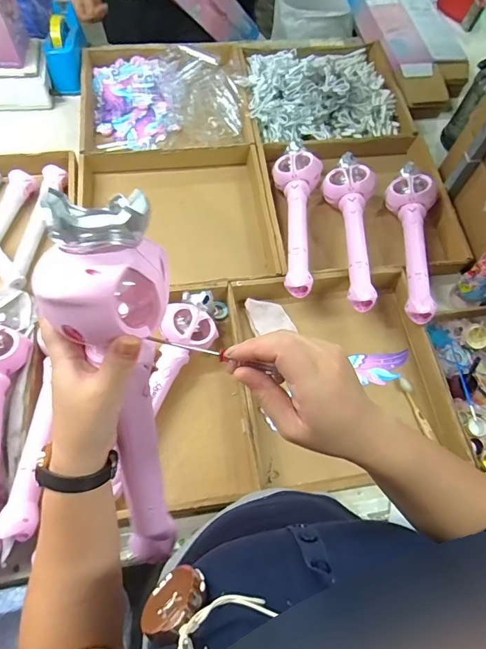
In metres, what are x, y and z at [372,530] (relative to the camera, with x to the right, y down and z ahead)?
(0.104, 0.166, 0.326)

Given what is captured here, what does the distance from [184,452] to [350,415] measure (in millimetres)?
466

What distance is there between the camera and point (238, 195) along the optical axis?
900 millimetres

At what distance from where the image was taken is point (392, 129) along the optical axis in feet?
3.165

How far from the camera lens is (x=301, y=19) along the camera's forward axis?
1.285 metres

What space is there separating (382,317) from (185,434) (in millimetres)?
446

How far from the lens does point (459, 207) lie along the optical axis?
35.16 inches

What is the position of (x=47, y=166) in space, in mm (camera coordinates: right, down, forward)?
(-406, -329, 843)

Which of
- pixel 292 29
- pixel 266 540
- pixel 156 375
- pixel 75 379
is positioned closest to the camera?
pixel 75 379

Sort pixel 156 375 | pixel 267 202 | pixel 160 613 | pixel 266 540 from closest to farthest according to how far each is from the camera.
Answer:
pixel 160 613 → pixel 266 540 → pixel 156 375 → pixel 267 202

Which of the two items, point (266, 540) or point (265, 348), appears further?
point (266, 540)

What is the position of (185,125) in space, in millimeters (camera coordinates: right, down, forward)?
(-134, -462, 944)

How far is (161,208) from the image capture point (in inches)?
34.47

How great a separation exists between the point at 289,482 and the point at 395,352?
332mm

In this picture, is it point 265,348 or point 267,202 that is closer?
point 265,348

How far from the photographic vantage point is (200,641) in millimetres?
241

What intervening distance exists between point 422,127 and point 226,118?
483 millimetres

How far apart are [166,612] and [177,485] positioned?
1.323 ft

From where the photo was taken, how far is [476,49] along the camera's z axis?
3.929 ft

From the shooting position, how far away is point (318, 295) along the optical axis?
816 millimetres

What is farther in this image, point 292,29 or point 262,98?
point 292,29

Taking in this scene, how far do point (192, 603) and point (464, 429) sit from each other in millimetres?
609

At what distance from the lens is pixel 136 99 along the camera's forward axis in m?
0.969
